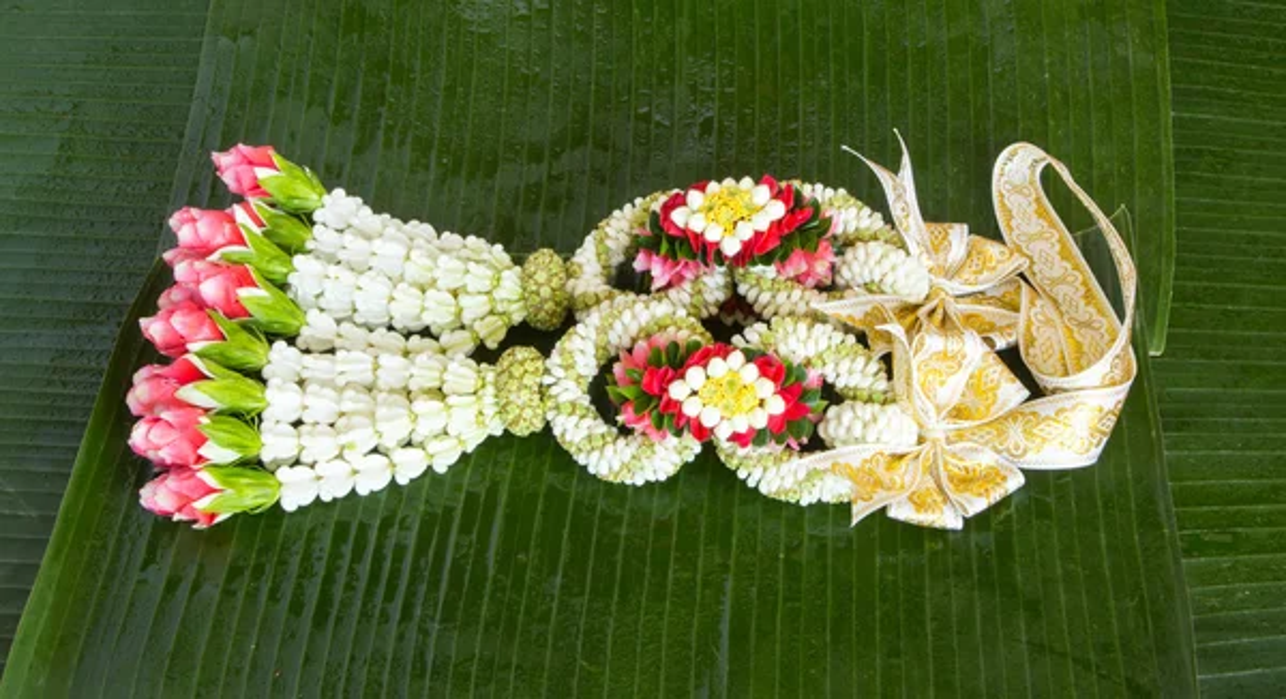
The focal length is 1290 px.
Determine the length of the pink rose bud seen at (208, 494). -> about 5.6 cm
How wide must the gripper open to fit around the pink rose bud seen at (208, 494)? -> about 2.2 cm
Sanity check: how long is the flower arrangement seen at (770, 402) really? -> about 41.4 cm
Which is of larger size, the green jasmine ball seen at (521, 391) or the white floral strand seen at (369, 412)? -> the white floral strand
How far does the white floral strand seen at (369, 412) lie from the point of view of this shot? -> about 54.1 cm
